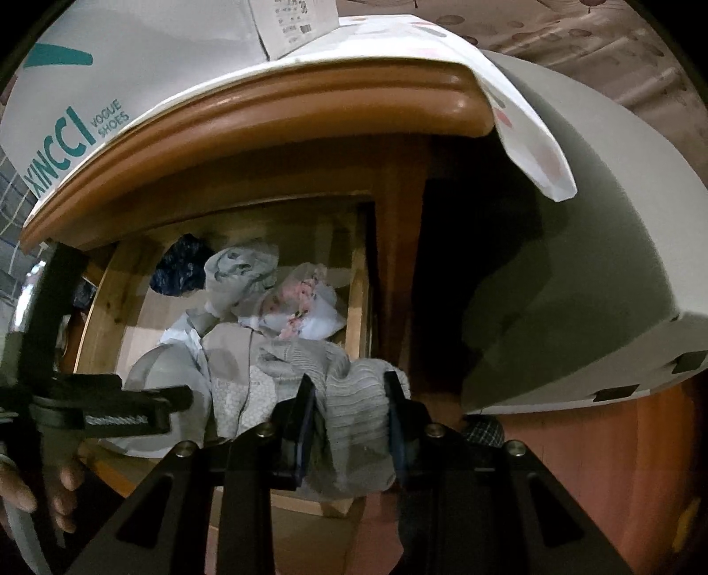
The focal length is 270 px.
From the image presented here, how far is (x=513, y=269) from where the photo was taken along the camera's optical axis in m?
0.21

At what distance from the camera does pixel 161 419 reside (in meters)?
0.12

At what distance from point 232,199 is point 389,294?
0.496ft

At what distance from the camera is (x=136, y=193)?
13.3 cm

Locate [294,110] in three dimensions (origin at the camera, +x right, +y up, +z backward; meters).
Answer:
(-0.018, 0.065, -0.073)

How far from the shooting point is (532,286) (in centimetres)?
17.3

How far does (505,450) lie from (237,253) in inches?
9.37

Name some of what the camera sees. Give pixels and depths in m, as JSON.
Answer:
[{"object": "grey ribbed-knit cloth", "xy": [354, 412], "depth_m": 0.104}]

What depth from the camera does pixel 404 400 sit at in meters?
0.10

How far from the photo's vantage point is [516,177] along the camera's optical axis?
185mm

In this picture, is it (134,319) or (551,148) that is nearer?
(551,148)

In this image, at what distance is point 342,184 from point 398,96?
0.07 metres

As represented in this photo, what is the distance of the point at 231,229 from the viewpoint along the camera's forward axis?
1.115 feet

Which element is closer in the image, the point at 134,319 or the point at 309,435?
the point at 309,435

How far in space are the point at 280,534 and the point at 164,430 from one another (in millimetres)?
100

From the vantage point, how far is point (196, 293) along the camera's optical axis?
0.31 meters

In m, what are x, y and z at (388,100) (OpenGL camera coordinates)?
(0.012, 0.065, -0.068)

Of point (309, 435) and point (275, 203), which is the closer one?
point (309, 435)
